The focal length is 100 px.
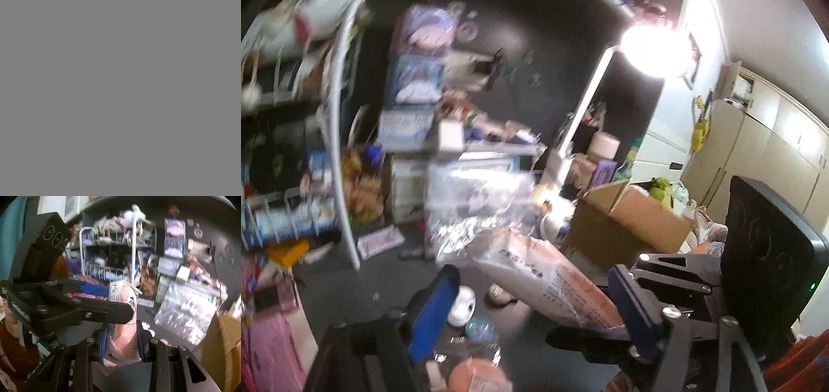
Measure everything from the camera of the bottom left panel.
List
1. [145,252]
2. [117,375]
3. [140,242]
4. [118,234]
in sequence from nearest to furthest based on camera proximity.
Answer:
[117,375] < [118,234] < [140,242] < [145,252]

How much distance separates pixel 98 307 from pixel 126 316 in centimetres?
2.7

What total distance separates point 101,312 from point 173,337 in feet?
0.984

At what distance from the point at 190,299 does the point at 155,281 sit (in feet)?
0.584

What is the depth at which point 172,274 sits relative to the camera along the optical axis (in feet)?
1.149

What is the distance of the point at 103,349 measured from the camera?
0.073 metres

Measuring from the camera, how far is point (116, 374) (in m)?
0.176

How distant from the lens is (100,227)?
0.361 m

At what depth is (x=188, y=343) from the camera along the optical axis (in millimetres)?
229

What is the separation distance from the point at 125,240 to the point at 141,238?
0.458 feet

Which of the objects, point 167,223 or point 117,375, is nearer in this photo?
point 117,375

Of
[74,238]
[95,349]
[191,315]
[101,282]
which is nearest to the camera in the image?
[95,349]

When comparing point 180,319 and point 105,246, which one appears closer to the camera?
point 180,319

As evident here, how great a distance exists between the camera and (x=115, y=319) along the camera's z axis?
78 mm

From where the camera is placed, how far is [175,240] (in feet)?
0.981

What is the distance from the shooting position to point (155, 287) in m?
0.414

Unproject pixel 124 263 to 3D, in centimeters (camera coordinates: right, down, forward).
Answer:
(1.7, -12.6, 39.0)

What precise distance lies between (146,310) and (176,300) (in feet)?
0.424

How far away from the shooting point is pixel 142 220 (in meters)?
0.294

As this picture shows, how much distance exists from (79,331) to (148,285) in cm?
34.8

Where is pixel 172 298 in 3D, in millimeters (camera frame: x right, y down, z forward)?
(190, 14, 320)

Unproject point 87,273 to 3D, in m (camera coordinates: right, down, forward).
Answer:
(-0.197, -0.126, 0.552)

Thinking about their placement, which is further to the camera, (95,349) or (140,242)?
(140,242)
